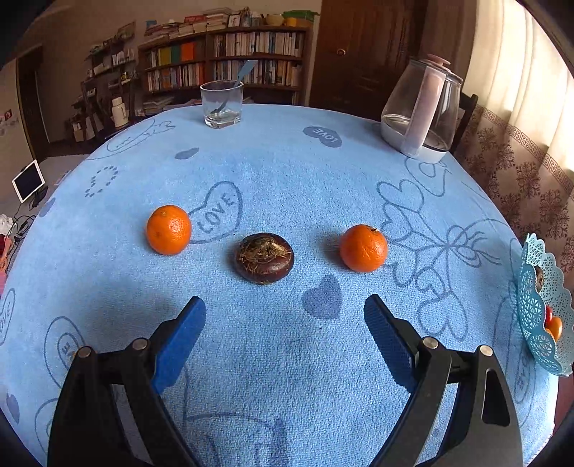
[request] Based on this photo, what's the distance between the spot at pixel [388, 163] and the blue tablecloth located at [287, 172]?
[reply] Approx. 16 cm.
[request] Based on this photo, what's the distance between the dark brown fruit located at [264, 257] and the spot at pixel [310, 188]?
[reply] Approx. 11 cm.
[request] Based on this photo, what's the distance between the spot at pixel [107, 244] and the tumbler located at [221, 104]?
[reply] Approx. 28 cm.
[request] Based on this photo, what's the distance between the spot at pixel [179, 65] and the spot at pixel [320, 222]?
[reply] Approx. 221 cm.
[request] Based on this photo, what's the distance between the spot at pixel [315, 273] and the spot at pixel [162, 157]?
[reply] Approx. 25 cm.
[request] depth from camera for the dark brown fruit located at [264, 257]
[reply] Approx. 15 cm.
